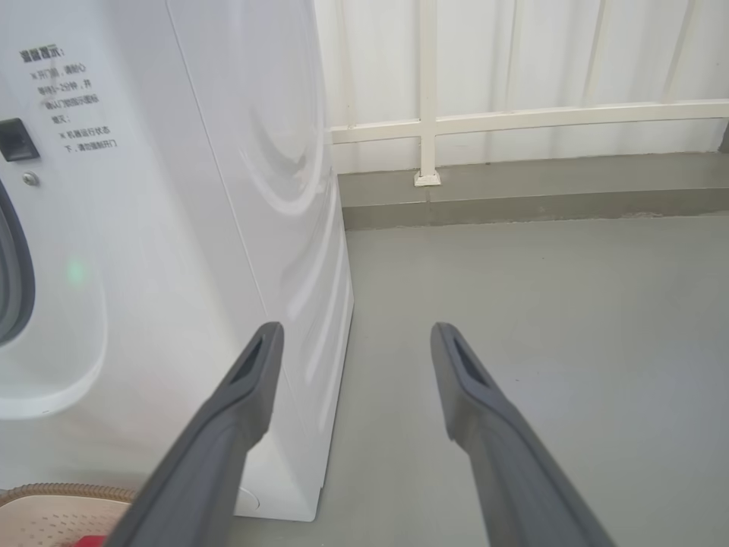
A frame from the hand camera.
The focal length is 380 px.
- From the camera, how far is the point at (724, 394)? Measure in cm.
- about 51.4 centimeters
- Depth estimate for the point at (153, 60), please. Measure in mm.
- about 163 millimeters
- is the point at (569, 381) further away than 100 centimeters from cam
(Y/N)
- N
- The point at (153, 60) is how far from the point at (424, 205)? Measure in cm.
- about 81.6 centimeters
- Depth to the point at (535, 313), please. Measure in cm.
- about 68.3 centimeters
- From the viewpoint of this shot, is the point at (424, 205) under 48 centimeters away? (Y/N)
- N
